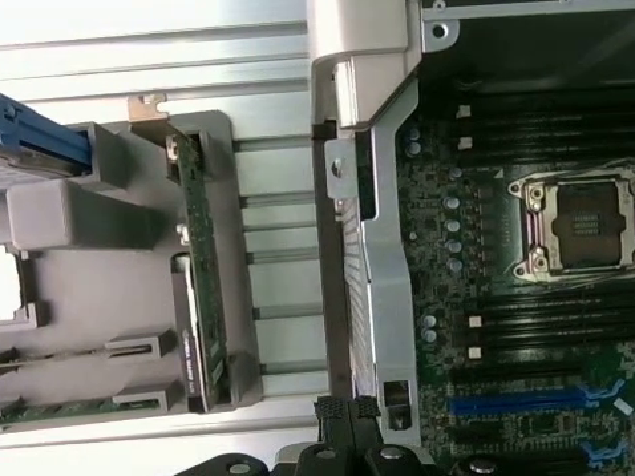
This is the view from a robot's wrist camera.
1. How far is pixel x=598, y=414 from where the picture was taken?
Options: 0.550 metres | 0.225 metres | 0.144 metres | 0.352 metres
0.352 metres
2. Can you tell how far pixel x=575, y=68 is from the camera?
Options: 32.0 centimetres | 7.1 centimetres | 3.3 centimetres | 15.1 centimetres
32.0 centimetres
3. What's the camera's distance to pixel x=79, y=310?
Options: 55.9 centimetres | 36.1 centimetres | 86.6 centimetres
36.1 centimetres
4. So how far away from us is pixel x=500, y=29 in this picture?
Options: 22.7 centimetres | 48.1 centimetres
22.7 centimetres
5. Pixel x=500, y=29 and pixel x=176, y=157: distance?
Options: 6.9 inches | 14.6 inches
6.9 inches
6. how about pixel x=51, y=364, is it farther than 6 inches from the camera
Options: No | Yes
Yes
